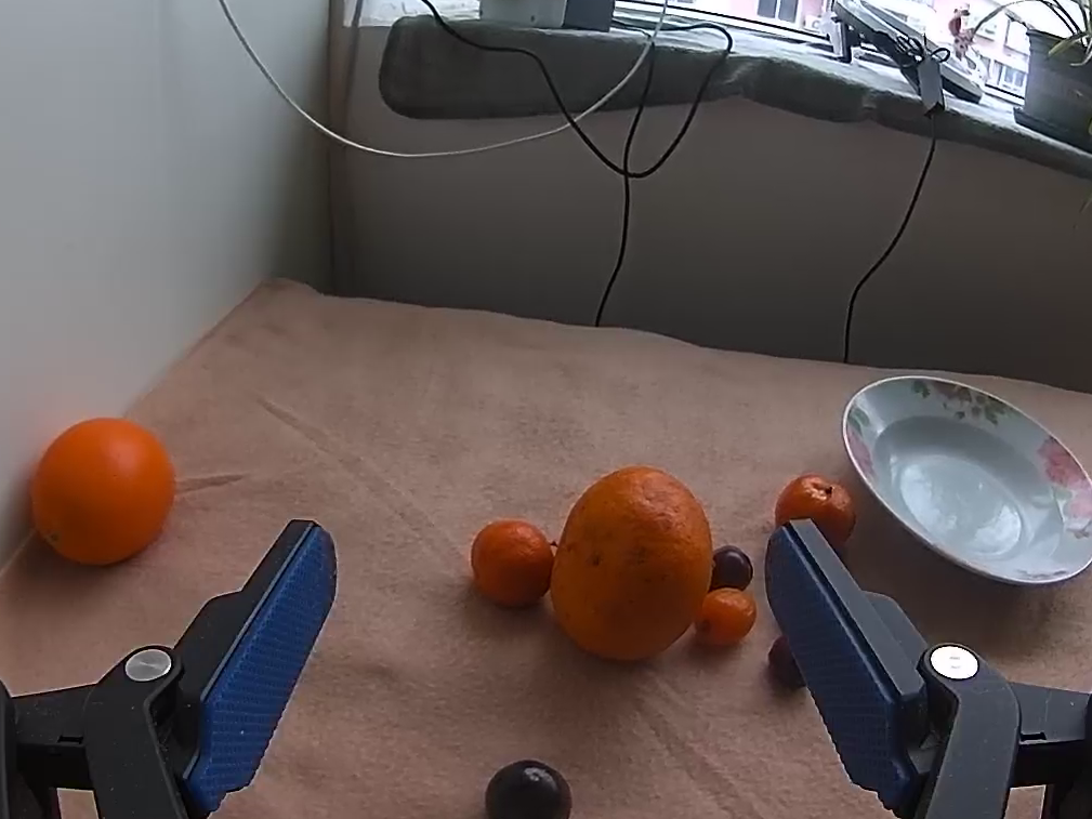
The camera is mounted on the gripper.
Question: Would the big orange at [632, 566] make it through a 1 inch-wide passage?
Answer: no

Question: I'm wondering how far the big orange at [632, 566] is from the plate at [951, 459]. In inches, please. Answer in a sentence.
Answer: Taking depth into account, the plate at [951, 459] and the big orange at [632, 566] are 10.5 inches apart.

